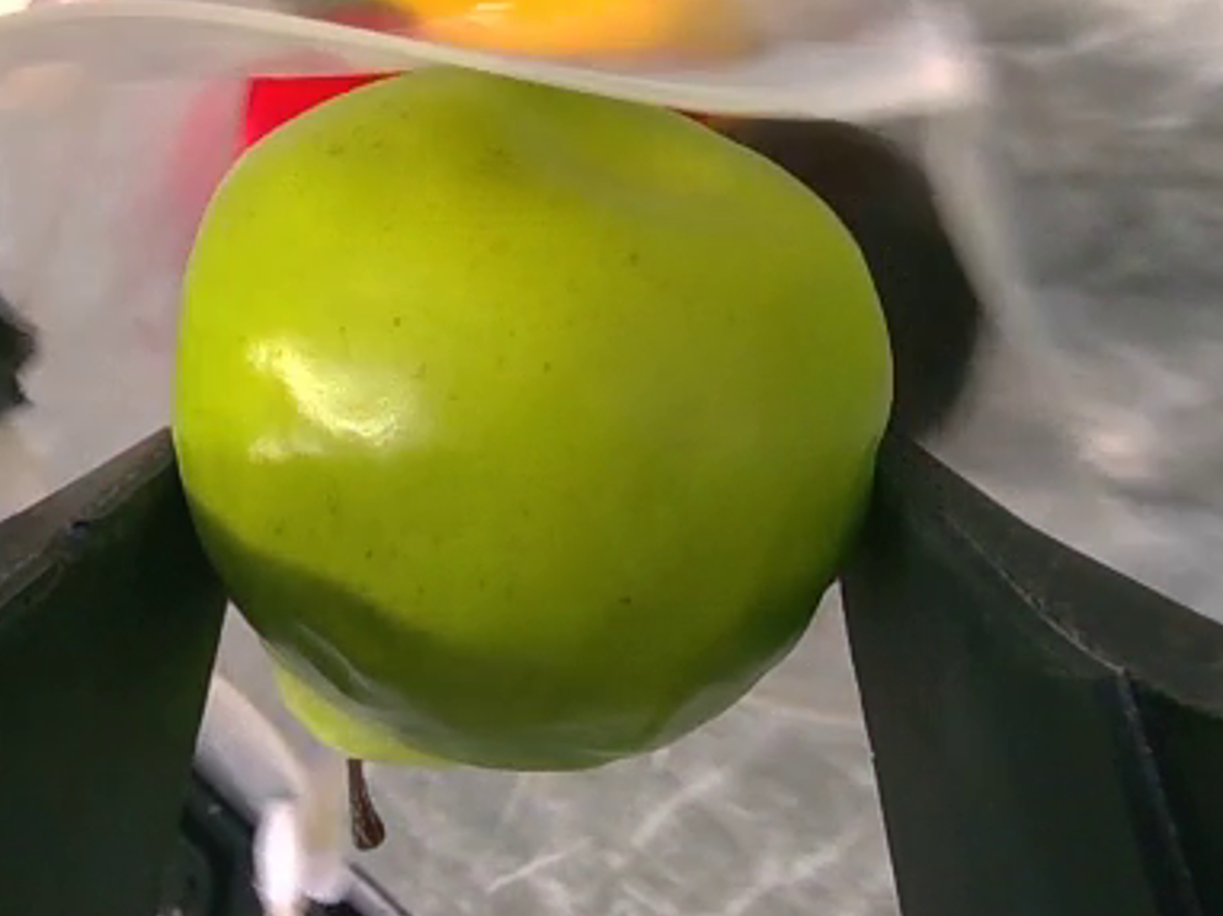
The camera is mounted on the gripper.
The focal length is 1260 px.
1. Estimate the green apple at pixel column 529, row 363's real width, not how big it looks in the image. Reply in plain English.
Best guess: 6.5 centimeters.
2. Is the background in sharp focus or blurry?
Mostly blurry
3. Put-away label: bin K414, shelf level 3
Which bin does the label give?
The label gives bin K414.
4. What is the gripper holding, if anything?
A green apple
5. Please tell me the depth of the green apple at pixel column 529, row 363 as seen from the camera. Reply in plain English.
Roughly 10.0 centimeters from the viewpoint.
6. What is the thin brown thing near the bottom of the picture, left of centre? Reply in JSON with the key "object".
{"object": "stem"}
